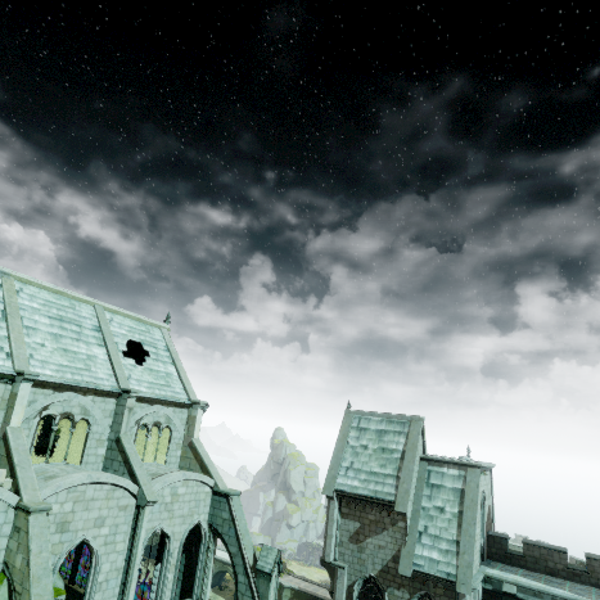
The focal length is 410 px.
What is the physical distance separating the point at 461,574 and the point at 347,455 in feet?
29.7

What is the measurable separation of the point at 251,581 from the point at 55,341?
677 inches

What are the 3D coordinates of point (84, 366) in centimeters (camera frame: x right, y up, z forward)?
(-1230, -393, 2252)

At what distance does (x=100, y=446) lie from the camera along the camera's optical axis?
2206 centimetres

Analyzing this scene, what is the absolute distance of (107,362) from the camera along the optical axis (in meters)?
24.3

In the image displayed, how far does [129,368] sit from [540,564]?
2862 centimetres

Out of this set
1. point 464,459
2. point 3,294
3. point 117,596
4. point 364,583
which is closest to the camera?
point 117,596

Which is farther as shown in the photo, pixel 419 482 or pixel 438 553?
pixel 419 482

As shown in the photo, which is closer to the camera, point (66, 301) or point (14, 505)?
point (14, 505)

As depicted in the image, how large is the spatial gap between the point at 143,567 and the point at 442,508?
46.7 metres

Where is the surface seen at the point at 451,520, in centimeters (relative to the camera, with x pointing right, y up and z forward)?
(874, -1296, 2344)

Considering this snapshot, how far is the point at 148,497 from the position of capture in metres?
19.5

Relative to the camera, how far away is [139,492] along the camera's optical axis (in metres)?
19.9

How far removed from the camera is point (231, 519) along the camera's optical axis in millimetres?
23267

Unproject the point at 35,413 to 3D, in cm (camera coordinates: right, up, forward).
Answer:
(-1312, -570, 1931)

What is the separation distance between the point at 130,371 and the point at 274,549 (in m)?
13.7

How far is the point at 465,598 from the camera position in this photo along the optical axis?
68.2 feet

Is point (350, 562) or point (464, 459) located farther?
point (464, 459)

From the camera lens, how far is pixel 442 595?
21591 millimetres

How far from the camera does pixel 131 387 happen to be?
24.3 meters

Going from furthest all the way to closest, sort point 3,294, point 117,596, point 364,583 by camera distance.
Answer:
point 364,583, point 3,294, point 117,596

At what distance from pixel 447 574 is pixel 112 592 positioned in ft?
56.6

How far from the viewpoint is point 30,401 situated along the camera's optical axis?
19150 mm
